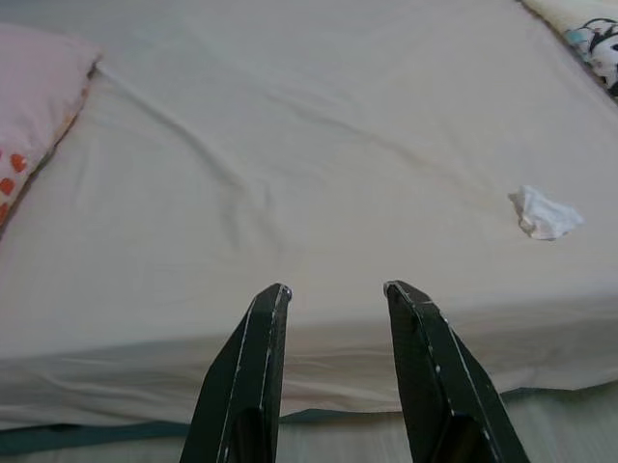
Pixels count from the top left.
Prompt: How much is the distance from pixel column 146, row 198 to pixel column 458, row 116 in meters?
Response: 0.469 m

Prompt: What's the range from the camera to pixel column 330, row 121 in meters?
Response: 0.595 m

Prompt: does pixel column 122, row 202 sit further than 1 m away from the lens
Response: no

